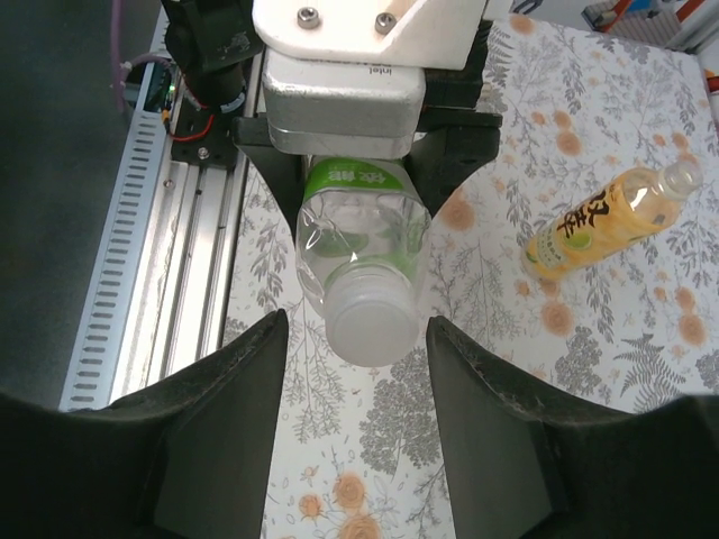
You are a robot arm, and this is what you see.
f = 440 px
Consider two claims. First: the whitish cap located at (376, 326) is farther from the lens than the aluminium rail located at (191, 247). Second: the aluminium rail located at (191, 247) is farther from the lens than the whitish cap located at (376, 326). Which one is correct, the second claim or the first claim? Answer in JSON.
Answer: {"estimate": "the second claim"}
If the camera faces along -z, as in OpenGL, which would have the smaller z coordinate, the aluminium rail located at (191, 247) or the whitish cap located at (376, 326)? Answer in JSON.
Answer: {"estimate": "the aluminium rail"}
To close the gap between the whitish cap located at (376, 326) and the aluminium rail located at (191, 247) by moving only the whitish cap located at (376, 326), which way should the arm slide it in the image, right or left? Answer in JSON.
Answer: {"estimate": "left"}
